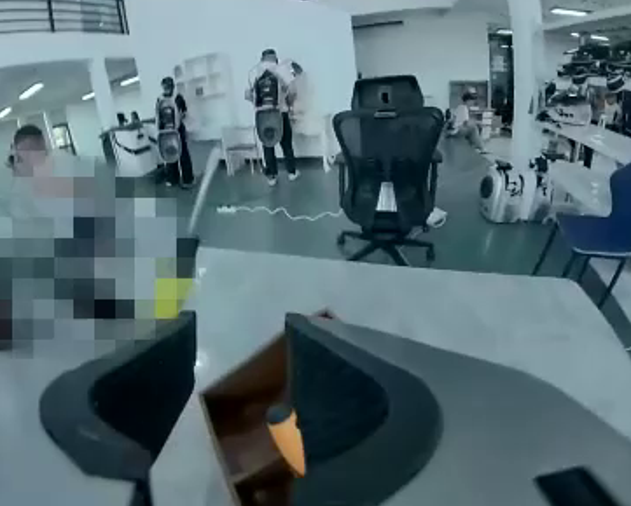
Q: Compute the depth of the point at 331,170 in camera coordinates. Reply in plain English.
A: Looking through the camera, the point at 331,170 is about 356 centimeters away.
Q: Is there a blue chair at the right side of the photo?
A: Yes, there is
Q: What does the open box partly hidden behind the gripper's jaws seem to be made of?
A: Brown wood
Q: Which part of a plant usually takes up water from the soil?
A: The roots
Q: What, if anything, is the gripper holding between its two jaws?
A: The gripper doesn't appear to be holding anything, as its jaws are open.
Q: what is distance of the point at 345,34 to the camera
Reply in plain English.
A: The point at 345,34 lies at roughly 283 centimeters from the camera.
Q: camera to the container at pixel 231,408 distance pls
Reply in plain English.
A: The depth of the container at pixel 231,408 is 31 centimeters.
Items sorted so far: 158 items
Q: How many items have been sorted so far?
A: So far, 158 items have been sorted.
